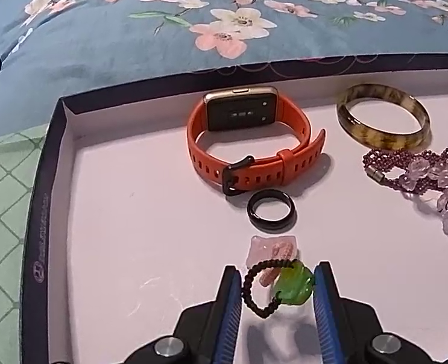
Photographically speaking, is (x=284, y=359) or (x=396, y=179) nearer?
(x=284, y=359)

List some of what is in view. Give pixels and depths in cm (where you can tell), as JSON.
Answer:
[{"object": "shallow white tray", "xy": [127, 251], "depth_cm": 16.5}, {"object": "black ring", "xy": [270, 208]}, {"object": "orange smartwatch", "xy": [250, 147]}, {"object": "green stone", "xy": [284, 287], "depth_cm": 12.1}, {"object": "tortoiseshell bangle", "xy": [382, 121]}]

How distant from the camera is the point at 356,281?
5.82 inches

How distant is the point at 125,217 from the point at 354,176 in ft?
0.395

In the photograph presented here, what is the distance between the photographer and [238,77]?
0.720 feet

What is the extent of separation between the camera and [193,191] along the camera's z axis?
7.38 inches

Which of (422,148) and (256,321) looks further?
(422,148)

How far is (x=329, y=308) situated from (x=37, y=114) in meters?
0.362

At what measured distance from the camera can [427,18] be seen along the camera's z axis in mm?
598

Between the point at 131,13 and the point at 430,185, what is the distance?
0.446m

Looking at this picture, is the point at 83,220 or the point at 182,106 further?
the point at 182,106

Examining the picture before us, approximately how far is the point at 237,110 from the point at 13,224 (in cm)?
14.2

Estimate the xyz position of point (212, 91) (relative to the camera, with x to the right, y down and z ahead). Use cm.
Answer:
(-0.7, -5.5, 22.1)

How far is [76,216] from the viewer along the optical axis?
180 millimetres

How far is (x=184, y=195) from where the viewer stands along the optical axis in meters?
0.186

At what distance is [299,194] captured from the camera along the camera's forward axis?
18.3 centimetres

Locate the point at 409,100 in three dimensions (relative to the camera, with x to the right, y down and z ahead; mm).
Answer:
(125, -56, 227)

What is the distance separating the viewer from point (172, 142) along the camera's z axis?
215 millimetres
